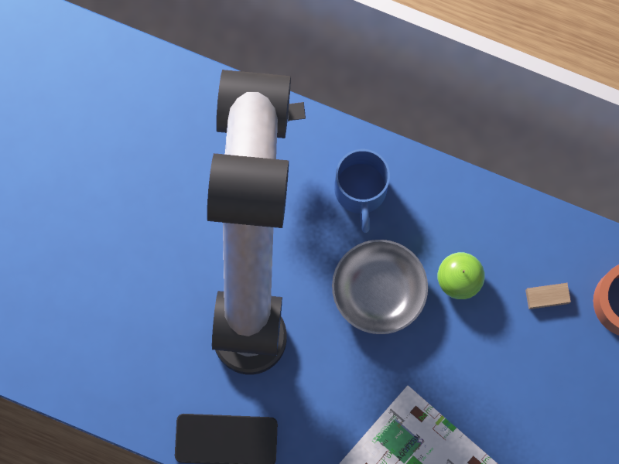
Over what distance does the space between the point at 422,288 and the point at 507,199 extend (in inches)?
7.37

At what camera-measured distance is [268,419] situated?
2338 millimetres

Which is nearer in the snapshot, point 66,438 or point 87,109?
point 87,109

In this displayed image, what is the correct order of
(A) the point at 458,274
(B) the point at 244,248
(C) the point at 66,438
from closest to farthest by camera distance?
1. (B) the point at 244,248
2. (A) the point at 458,274
3. (C) the point at 66,438

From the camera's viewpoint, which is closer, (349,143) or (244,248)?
(244,248)

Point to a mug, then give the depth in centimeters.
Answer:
(361,183), 241.3 centimeters

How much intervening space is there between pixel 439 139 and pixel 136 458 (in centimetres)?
78.4

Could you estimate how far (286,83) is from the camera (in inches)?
81.59

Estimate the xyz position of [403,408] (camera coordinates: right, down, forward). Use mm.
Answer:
(132, 248, 2341)

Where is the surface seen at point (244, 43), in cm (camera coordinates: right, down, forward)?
(-10.7, -30.8, 272.9)

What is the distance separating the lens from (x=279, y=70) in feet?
9.164

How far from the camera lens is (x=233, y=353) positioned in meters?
2.330

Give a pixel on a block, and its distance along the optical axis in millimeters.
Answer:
[548,295], 2370 millimeters

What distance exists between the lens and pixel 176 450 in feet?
7.638

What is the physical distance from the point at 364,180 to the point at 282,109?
37.8 cm

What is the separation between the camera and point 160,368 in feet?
7.741

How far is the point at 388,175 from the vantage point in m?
2.341

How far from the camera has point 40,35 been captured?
245.9 cm

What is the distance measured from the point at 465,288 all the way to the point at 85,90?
62.4 centimetres
